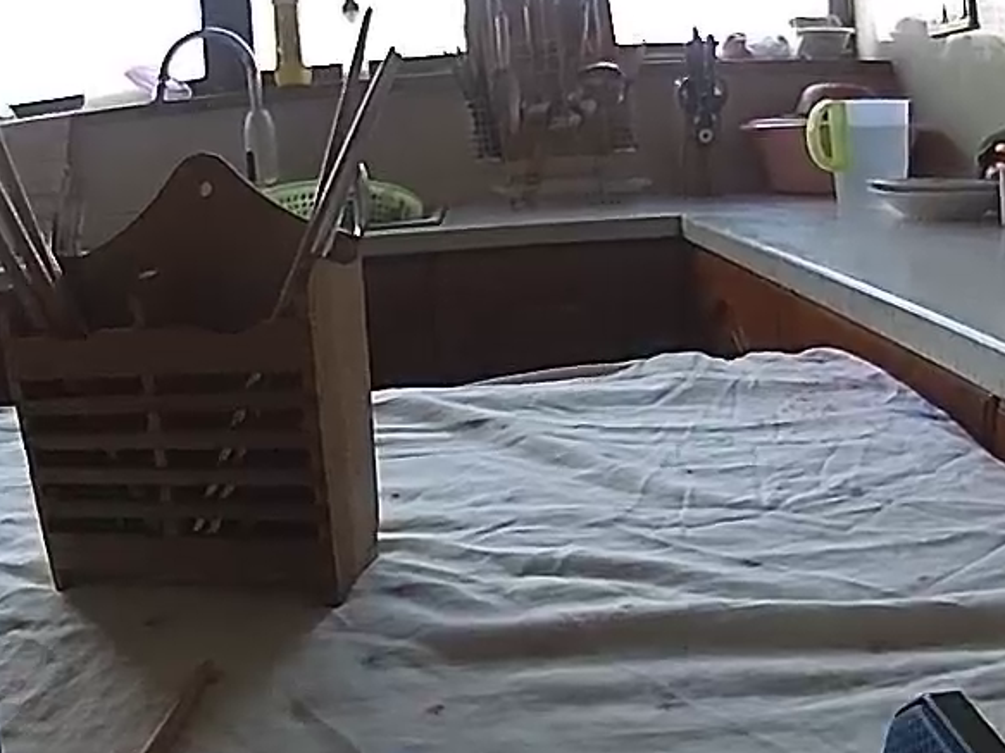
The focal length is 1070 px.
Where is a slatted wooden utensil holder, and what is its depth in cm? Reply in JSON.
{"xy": [197, 443], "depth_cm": 42.6}
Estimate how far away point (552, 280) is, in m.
1.481
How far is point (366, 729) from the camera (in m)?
0.329
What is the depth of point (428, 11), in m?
2.110
